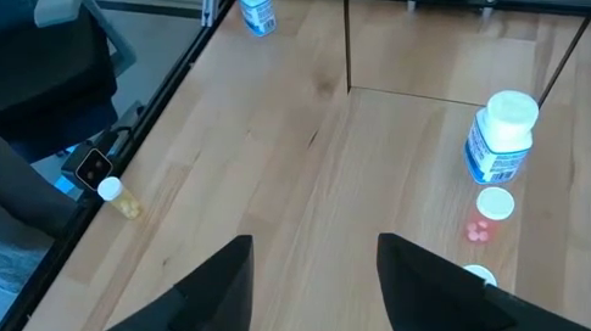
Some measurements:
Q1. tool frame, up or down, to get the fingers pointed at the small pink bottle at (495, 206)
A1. Down.

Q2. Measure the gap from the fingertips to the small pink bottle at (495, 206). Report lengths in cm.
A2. 25.6 cm.

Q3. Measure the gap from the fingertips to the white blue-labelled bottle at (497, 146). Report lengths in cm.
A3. 29.2 cm.

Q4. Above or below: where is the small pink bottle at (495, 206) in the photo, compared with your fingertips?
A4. Above.

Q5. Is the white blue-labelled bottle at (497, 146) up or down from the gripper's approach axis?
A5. Down.

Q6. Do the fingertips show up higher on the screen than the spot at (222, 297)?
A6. Yes.

